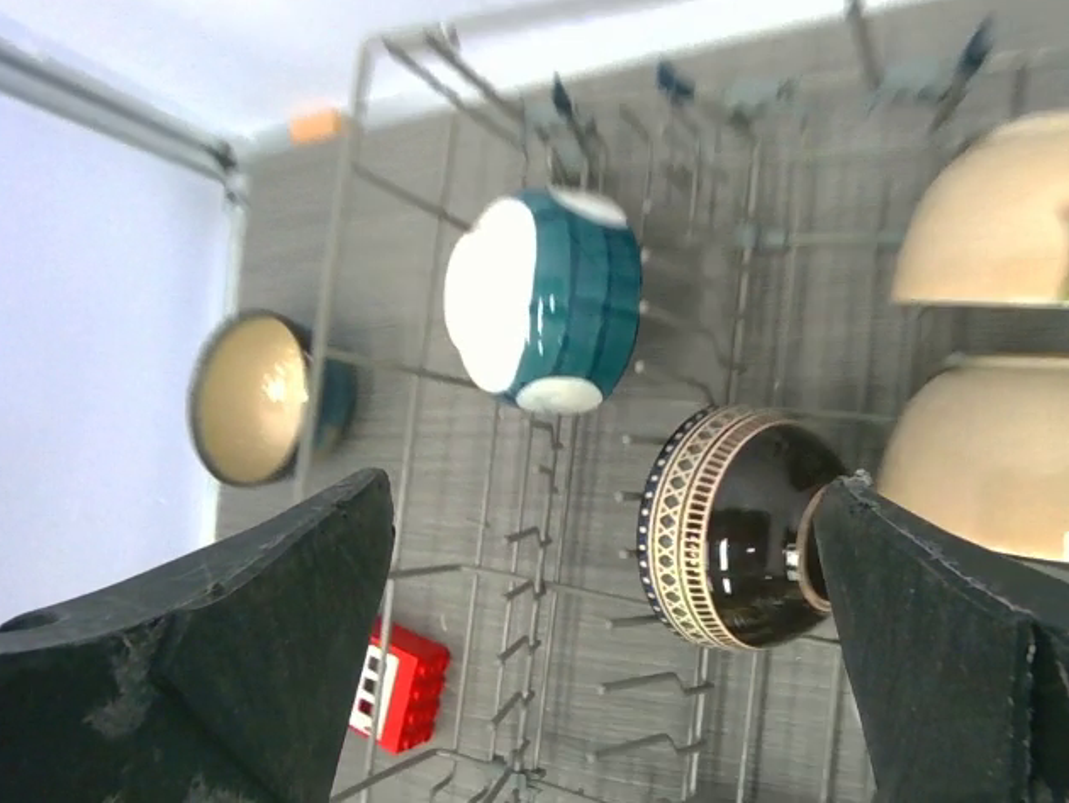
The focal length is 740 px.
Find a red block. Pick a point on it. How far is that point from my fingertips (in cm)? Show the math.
Where the fingertips would meet: at (602, 494), depth ≈ 14.9 cm
Red block: at (413, 666), depth ≈ 45.9 cm
Forward = object depth - fingertip depth = 45.9 - 14.9 = 31.0 cm
Right of the fingertips ≈ -12.5 cm
Down from the fingertips ≈ 14.6 cm
Straight-line distance = √(forward² + right² + down²) = √(31.0² + (-12.5)² + 14.6²) = 36.5 cm
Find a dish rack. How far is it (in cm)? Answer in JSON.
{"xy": [767, 174], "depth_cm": 42.0}
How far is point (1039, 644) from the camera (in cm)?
7.2
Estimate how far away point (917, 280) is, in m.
0.268
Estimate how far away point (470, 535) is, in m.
0.488
